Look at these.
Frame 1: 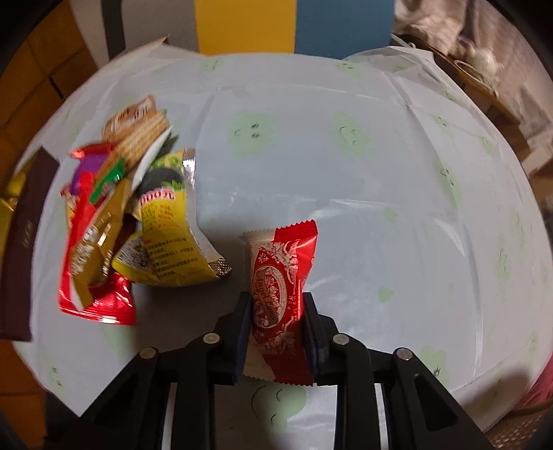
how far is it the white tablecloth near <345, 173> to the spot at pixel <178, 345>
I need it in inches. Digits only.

7.1

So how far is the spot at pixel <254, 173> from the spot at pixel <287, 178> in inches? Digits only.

1.0

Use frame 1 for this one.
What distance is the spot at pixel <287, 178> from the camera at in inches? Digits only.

6.3

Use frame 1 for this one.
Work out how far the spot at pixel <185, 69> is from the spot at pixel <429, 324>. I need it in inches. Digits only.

17.5

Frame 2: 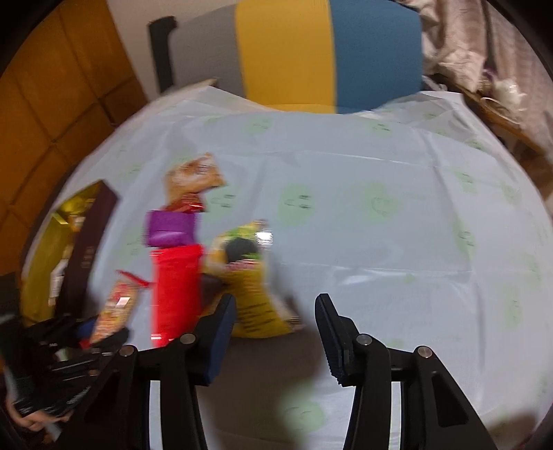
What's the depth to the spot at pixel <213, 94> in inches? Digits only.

24.1

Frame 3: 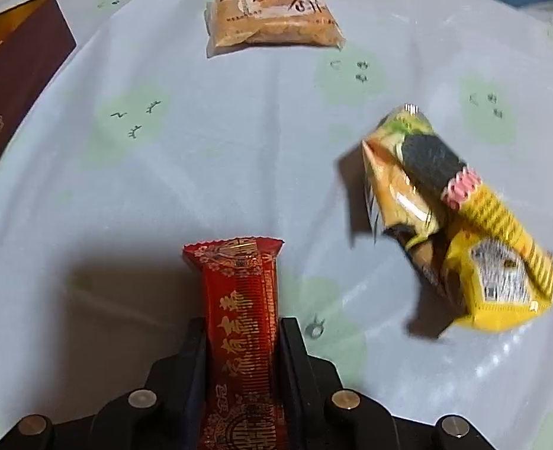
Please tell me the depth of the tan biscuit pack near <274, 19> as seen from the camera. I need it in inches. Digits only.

8.0

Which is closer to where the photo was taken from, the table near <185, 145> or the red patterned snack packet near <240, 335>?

red patterned snack packet

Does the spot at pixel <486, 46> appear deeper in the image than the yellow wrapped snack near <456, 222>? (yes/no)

Yes.

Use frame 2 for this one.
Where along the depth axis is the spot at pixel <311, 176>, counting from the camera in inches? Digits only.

10.1

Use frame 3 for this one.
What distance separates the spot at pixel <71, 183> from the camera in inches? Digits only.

6.4

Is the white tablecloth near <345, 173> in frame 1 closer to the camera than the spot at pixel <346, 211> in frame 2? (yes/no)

Yes.

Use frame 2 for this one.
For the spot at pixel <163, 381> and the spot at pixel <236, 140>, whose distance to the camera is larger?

spot at pixel <236, 140>

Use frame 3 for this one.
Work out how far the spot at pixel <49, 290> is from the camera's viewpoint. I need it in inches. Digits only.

5.2

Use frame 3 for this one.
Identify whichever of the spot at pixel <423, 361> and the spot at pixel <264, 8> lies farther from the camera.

spot at pixel <264, 8>

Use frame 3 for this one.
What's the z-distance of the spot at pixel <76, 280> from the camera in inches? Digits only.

5.3

